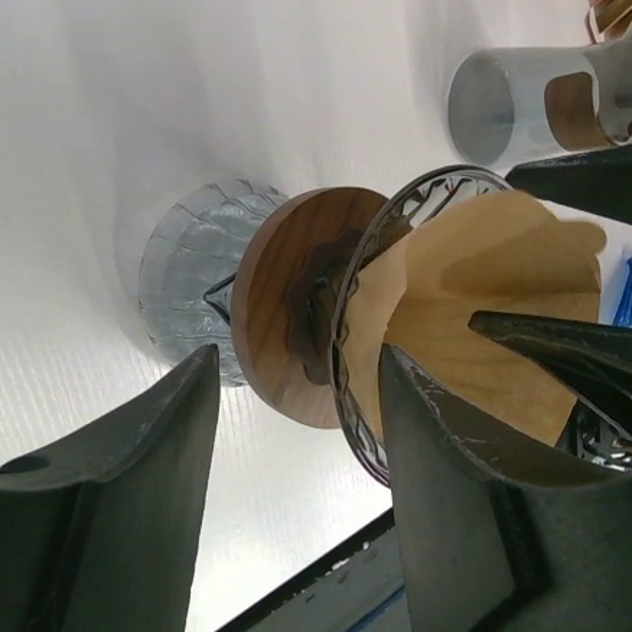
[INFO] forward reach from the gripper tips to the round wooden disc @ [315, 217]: 6.9 cm.
